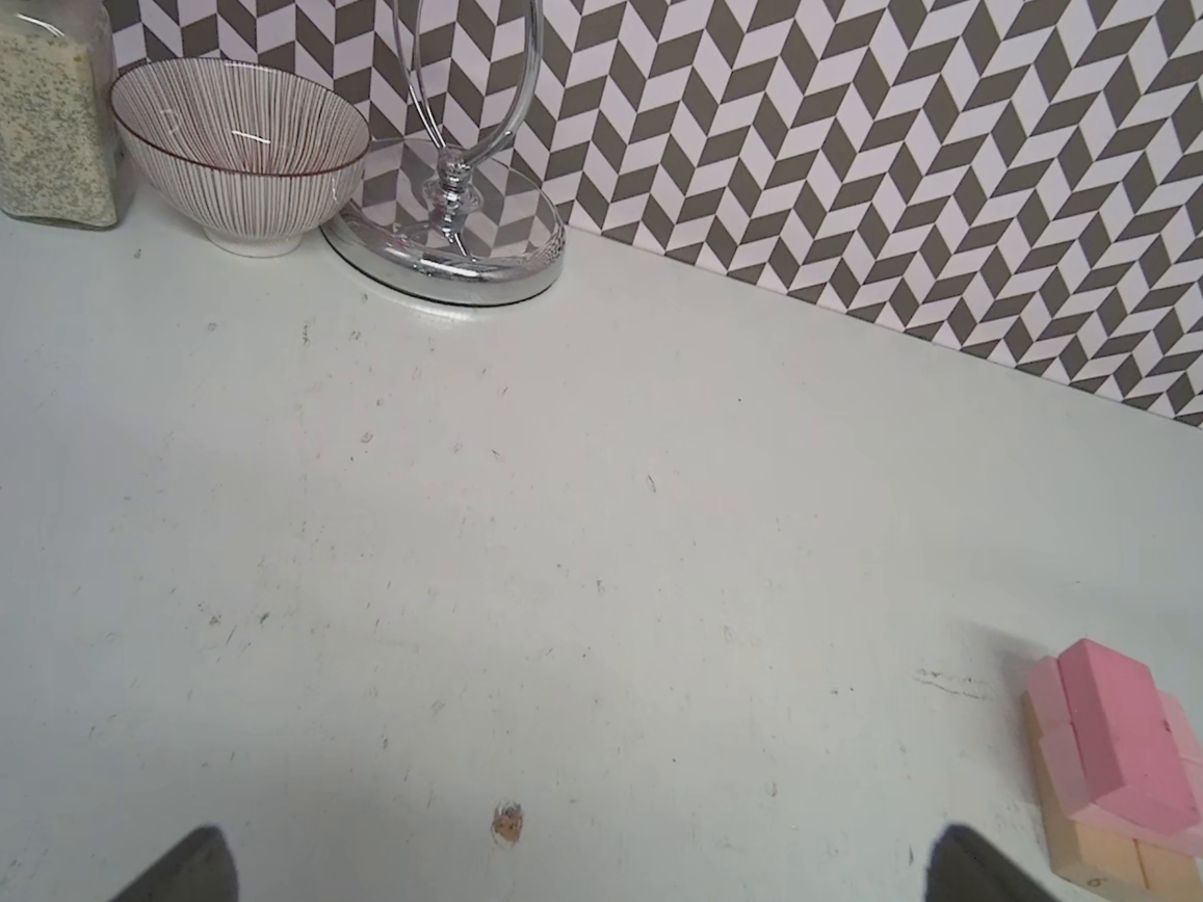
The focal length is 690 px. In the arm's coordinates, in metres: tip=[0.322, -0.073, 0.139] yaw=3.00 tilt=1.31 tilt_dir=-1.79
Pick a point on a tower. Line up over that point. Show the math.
Tower: pixel (1122, 776)
Going straight down, the gripper lands: below the picture
Error right in the picture: about 0.226 m
Error up in the picture: about 0.074 m
Picture right, in the arm's axes = (cos(yaw), sin(yaw)) = (cos(3.00), sin(3.00)) = (-0.990, 0.141)
Picture up, in the arm's axes = (-sin(yaw), cos(yaw)) = (-0.141, -0.990)
Move = error right * picture right + error up * picture up = 0.226 * (-0.990, 0.141) + 0.074 * (-0.141, -0.990) = (-0.234, -0.041) m
Goal = tip + move = (0.322, -0.073) + (-0.234, -0.041) = (0.088, -0.114) m
Distance to move = sqrt((-0.234)^2 + (-0.041)^2) = 0.238 m
Lined up before the move (within 0.02 m)? 0.238 >= 0.02, so no
